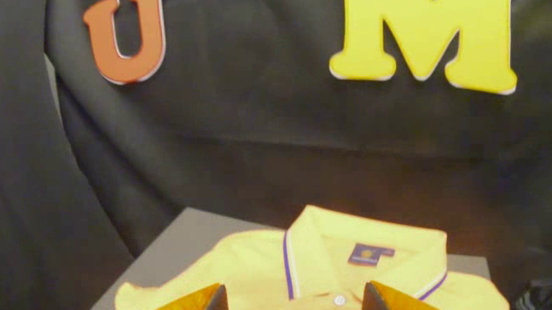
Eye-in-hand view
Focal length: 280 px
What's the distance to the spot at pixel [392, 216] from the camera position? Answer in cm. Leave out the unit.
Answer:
58.2
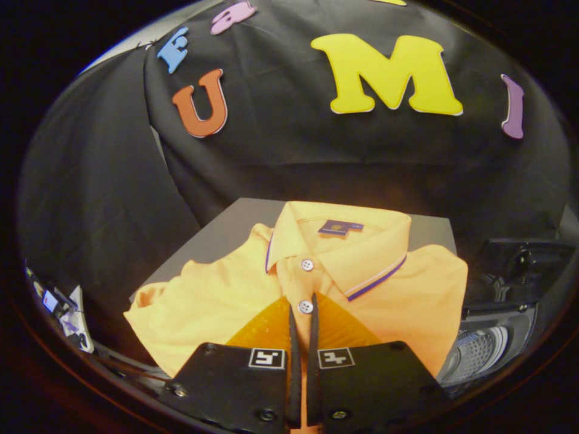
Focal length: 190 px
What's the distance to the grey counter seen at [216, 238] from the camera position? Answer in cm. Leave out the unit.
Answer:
27.5
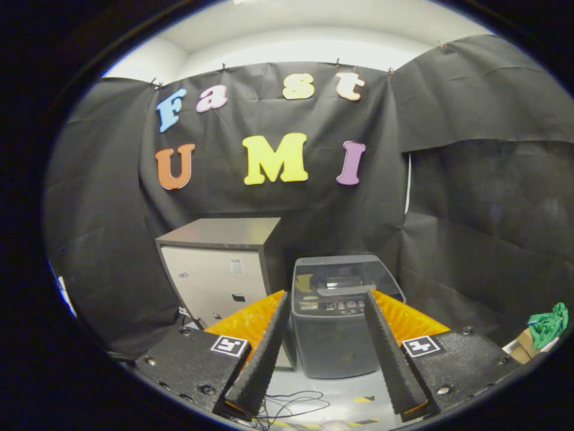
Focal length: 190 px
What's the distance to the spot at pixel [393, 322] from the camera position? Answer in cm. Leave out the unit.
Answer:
8.1
